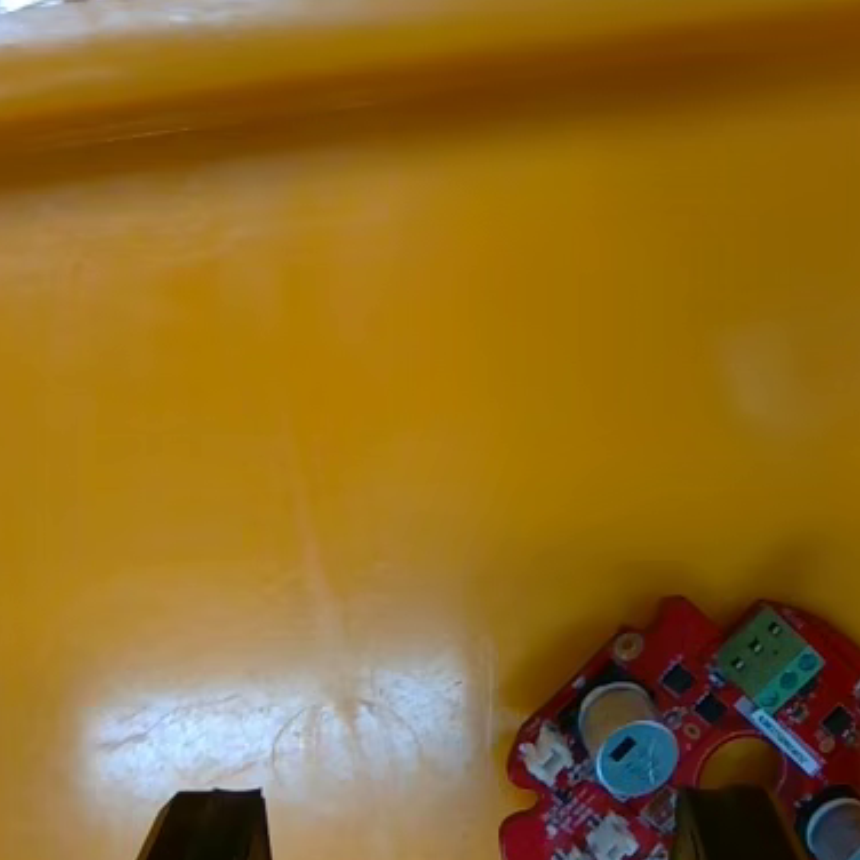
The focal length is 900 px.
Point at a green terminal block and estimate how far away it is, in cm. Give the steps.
Position in the image: (767, 659)
Edges: (742, 687), (795, 634)
Span in the image = sqrt((795 - 742)**2 + (687 - 634)**2) = 75 px
Actual span ~ 1.5 cm
Distance from the camera = focal length * actual span / span in the image = 900 * 1.5 / 75 = 18.0 cm
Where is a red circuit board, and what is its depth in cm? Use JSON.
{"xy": [829, 730], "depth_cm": 18.7}
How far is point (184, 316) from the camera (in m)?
0.16
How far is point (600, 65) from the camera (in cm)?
14.9
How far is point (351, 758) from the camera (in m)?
0.19
